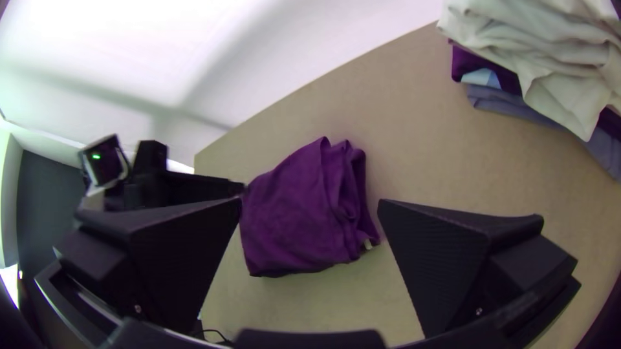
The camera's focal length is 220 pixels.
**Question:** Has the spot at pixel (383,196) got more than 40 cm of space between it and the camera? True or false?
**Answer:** False.

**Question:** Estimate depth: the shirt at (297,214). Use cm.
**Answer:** 32.0 cm.

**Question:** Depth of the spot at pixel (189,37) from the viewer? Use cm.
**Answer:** 38.2 cm.

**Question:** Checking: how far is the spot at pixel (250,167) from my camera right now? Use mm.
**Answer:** 522 mm.

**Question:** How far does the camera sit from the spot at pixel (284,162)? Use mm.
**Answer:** 366 mm.

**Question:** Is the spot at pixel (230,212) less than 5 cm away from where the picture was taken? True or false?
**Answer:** False.

